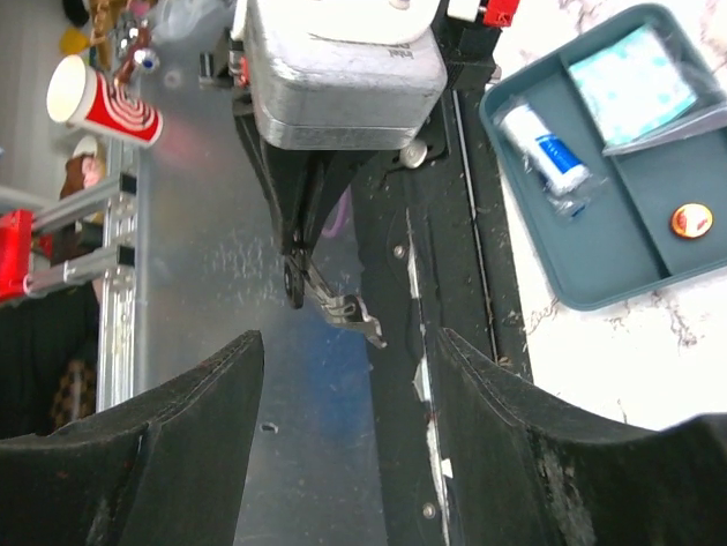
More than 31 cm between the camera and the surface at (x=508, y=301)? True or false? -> True
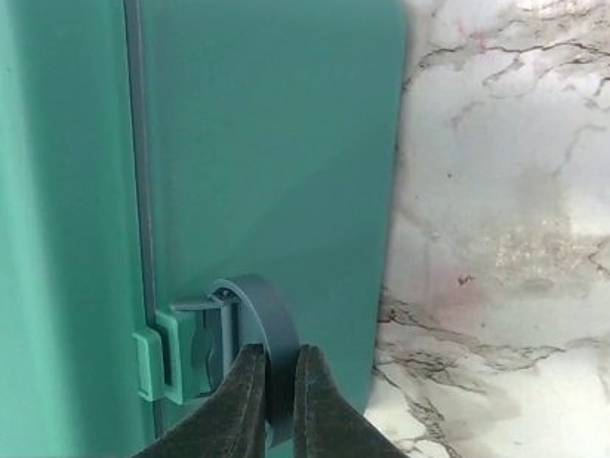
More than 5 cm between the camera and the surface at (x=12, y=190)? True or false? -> True
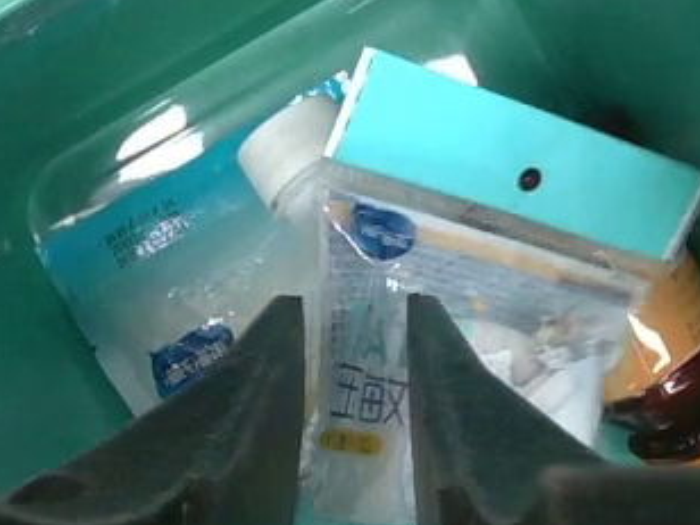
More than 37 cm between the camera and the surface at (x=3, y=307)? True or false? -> False
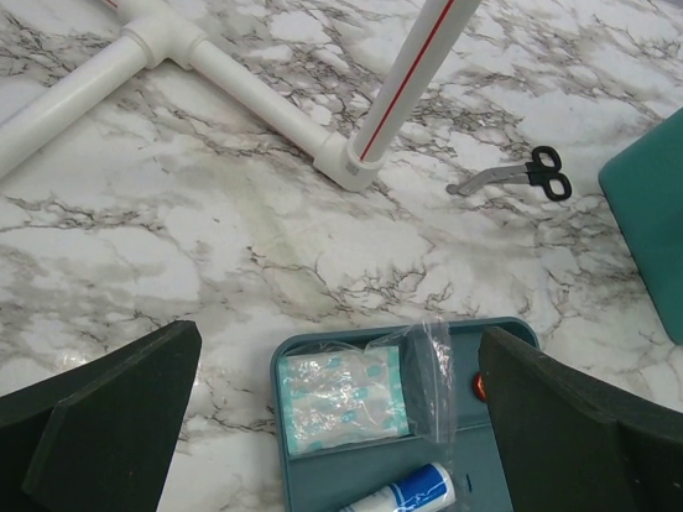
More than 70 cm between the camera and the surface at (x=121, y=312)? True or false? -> False
